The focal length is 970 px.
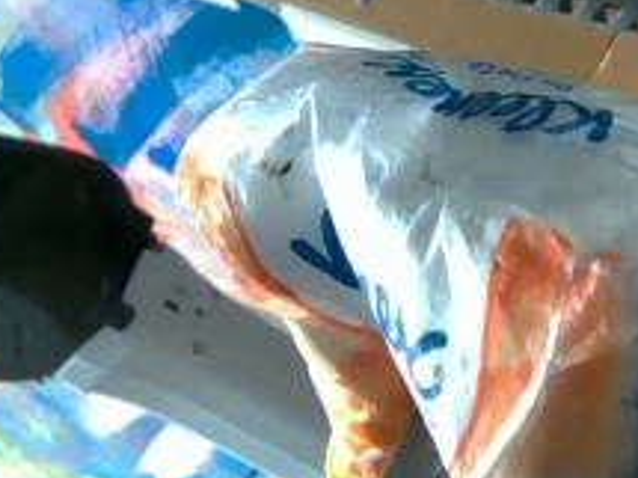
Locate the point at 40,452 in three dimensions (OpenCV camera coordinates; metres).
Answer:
(-0.398, 0.309, 1.589)

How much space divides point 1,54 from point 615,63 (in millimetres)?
661

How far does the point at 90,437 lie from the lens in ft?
5.070

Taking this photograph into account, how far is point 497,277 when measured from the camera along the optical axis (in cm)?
6.9

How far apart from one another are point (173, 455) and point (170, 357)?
1.104 m

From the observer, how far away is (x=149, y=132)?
1.142 m

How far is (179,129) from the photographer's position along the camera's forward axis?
1.133 metres

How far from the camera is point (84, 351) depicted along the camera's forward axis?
46.2 cm

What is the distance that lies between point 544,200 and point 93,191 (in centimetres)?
43.2

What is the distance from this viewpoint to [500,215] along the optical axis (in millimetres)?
71

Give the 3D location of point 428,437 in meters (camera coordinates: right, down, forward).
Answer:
(0.009, 0.016, 0.082)

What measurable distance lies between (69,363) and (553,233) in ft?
1.364

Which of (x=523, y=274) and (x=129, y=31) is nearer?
(x=523, y=274)

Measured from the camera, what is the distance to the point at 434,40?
984 mm

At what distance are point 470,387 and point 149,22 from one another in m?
1.026

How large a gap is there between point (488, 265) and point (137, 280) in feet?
1.404

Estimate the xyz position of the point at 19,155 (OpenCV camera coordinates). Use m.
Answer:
(-0.134, -0.040, 0.479)

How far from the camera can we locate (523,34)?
96.2cm

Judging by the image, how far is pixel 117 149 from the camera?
1.165 metres
